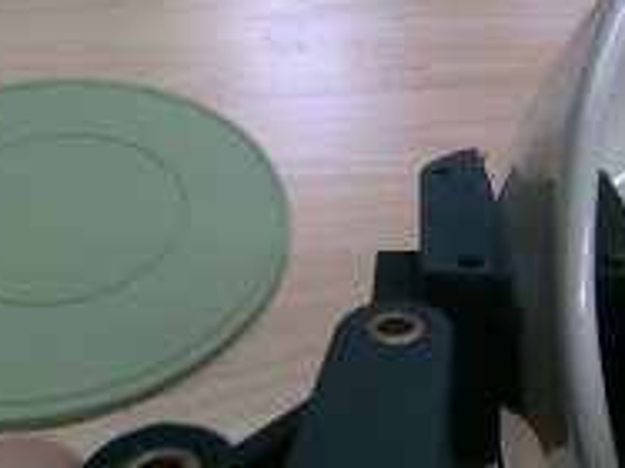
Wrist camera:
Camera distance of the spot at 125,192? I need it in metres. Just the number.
0.286
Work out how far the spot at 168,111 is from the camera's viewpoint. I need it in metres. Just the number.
0.320
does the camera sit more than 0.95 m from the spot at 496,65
Nope
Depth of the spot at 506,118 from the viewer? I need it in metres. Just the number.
0.349
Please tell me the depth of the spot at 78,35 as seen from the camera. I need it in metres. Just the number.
0.358
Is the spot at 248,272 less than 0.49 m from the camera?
Yep
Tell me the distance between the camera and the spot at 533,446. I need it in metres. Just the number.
0.082
